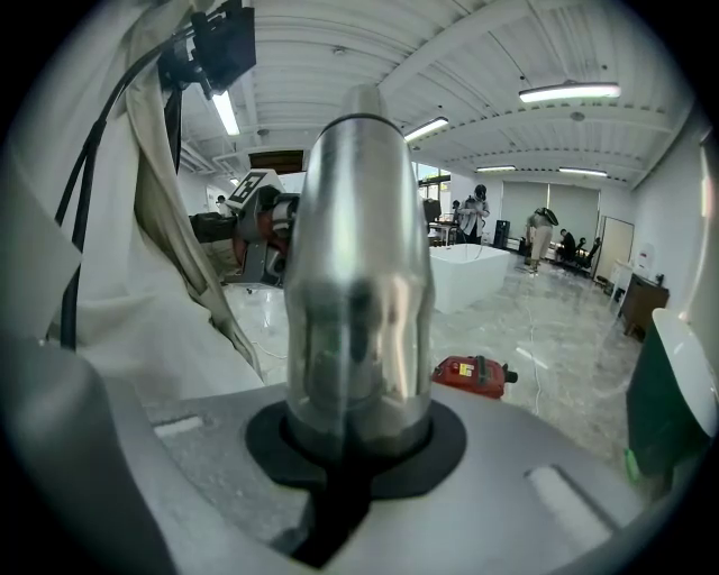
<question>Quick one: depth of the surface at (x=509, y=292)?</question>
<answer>204.9 cm</answer>
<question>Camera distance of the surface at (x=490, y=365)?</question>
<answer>54.9 cm</answer>
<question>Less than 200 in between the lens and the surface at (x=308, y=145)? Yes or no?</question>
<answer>yes</answer>
